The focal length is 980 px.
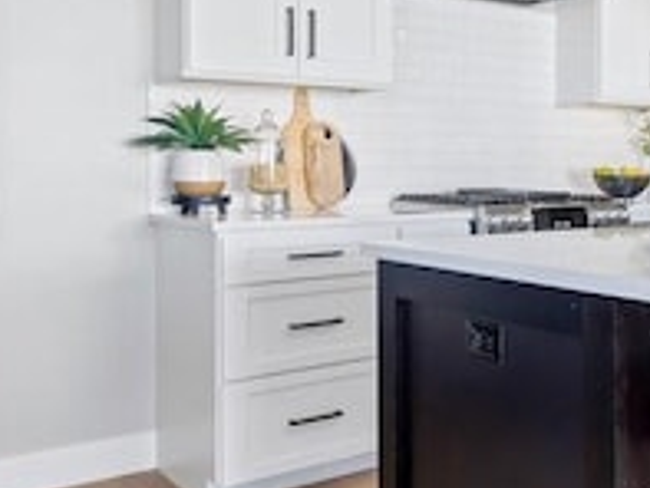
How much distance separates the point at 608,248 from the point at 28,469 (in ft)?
7.82

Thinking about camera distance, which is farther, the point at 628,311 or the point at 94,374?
the point at 94,374

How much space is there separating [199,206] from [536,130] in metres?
1.71

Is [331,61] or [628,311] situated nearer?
[628,311]

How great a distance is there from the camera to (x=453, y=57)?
14.0 ft

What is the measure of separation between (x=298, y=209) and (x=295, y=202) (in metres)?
0.03

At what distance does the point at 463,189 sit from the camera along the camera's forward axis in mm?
4236

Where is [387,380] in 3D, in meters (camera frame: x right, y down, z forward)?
(0.14, 0.28, 2.03)

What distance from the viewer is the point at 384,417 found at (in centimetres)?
205

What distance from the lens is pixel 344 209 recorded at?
3937 mm

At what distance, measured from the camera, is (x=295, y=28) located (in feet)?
11.9

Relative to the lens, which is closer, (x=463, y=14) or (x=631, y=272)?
(x=631, y=272)

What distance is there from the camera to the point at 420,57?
4.20 meters

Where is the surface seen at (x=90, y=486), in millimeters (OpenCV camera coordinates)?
(-721, 796, 3606)

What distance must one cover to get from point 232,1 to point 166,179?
0.67 metres

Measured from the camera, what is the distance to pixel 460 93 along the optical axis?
4.29 m

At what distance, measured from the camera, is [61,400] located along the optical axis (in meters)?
3.62

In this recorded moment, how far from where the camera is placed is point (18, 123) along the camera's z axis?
11.5 ft

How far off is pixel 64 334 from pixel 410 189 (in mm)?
1416

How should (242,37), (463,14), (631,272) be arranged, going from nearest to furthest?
(631,272)
(242,37)
(463,14)

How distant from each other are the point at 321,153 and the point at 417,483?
185cm

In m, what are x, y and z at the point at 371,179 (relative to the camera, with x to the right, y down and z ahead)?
(0.21, -0.27, 4.10)

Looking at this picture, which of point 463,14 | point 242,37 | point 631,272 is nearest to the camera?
point 631,272
